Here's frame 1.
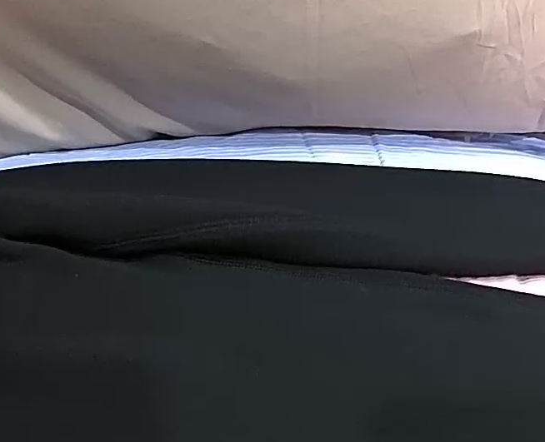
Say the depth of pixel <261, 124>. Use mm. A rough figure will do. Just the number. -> 492
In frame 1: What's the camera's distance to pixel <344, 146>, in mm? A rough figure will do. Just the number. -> 487
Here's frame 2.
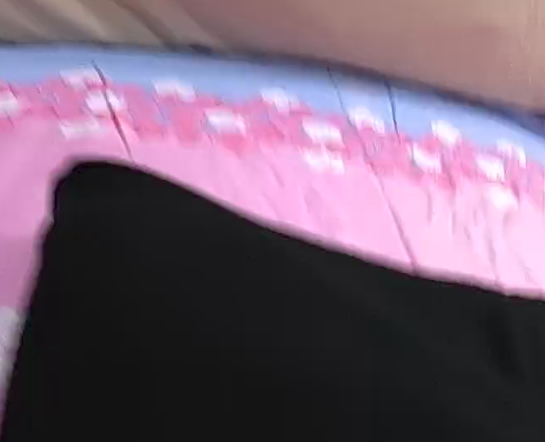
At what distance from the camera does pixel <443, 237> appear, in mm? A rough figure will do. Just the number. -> 386
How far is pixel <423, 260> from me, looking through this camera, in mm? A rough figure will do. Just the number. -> 353
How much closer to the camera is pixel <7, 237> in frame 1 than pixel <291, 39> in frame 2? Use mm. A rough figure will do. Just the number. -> 277
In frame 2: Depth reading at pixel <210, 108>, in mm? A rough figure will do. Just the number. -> 465
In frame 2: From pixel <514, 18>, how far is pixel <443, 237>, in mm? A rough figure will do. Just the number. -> 297
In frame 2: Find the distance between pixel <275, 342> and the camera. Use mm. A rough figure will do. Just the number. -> 194
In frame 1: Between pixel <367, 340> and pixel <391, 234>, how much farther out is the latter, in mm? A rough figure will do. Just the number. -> 66
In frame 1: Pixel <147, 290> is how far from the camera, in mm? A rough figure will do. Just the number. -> 235
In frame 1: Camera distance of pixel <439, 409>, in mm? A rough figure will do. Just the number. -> 190
